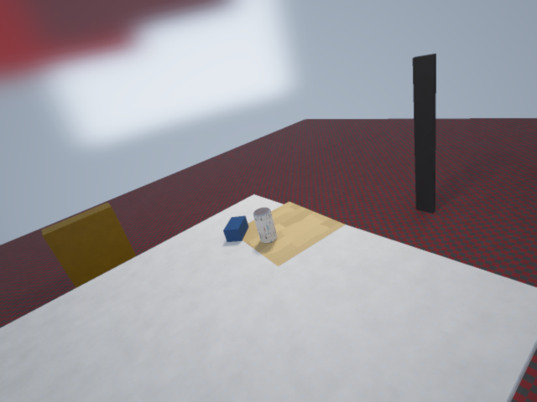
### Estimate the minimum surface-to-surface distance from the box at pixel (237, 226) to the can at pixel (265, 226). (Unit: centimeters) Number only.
8

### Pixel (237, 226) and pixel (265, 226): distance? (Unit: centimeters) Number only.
14

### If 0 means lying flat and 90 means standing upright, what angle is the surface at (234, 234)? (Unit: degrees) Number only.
88

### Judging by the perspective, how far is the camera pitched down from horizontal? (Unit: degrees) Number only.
25

